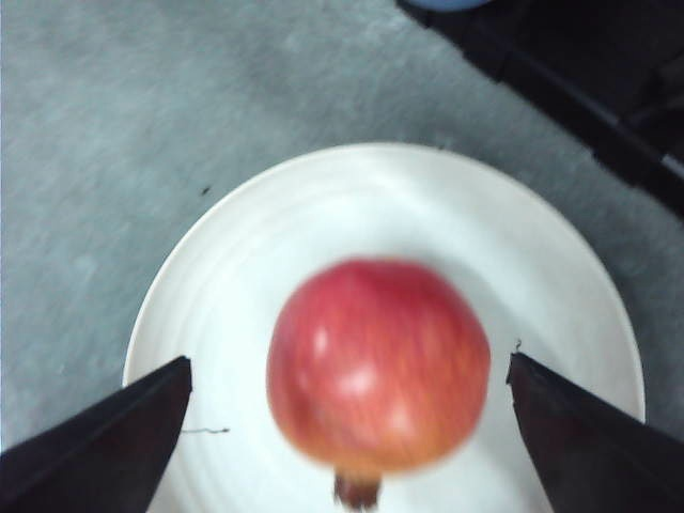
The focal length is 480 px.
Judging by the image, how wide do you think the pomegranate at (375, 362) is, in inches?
3.0 in
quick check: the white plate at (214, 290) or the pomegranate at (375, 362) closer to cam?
the pomegranate
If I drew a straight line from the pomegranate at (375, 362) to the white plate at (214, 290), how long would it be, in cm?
10.4 cm
